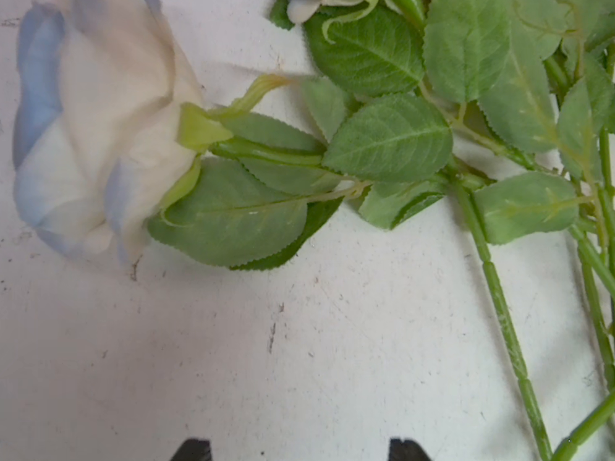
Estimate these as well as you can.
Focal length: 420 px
Tell me the distance from the viewpoint to the point at (613, 112). Report lengths in cm.
Answer: I'd say 24.7 centimeters.
What's the camera's distance to the point at (511, 187) in cm?
Answer: 17.2 centimeters.
Tell me if the point at (60, 167) is beyond 4 centimeters from the camera.
Answer: Yes.
